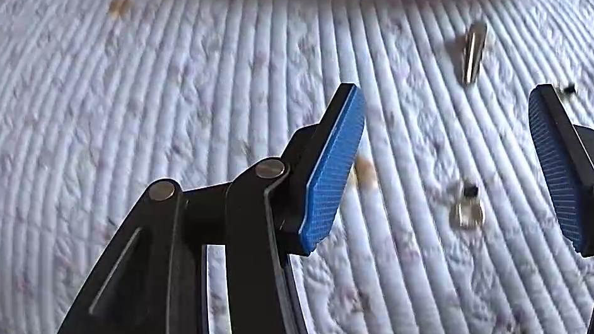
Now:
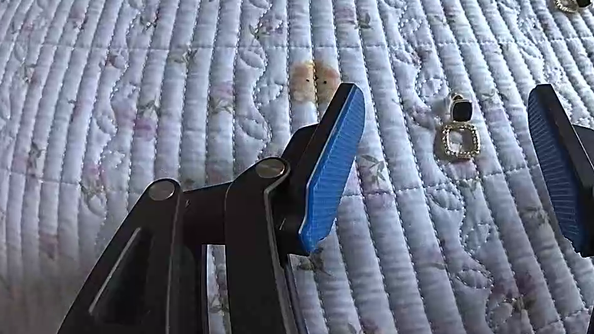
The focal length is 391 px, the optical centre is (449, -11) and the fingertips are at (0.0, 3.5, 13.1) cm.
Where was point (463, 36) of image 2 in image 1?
[469, 129]
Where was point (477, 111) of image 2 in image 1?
[482, 191]
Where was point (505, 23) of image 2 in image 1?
[503, 114]
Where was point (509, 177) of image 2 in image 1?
[507, 240]
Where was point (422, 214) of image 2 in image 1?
[442, 268]
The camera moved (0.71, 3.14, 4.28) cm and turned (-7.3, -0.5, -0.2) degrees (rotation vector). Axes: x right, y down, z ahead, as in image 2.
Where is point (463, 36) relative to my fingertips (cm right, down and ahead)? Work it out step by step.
In image 1: (469, 129)
Lens distortion: too large to triangulate
Estimated depth ~ 18.9 cm
Right of the camera = (x - centre x) * depth / focal length = (463 - 449) * 18.9 / 391 = 0.7 cm
Down from the camera = (y - centre y) * depth / focal length = (36 - (-11)) * 18.9 / 391 = 2.3 cm
Offset = (right, down, depth) - fingertips = (0.7, 2.3, 18.9) - (0.0, 3.5, 13.1) = (0.7, -1.2, 5.8) cm
Would the fingertips close on that exact spot? no
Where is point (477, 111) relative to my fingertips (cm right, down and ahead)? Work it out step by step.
In image 1: (482, 191)
Lens distortion: too large to triangulate
Estimated depth ~ 15.9 cm
Right of the camera ~ 1.2 cm
Down from the camera ~ 5.1 cm
Offset = (right, down, depth) - fingertips = (1.2, 5.1, 15.9) - (0.0, 3.5, 13.1) = (1.2, 1.6, 2.8) cm
Would the fingertips close on that exact spot? no
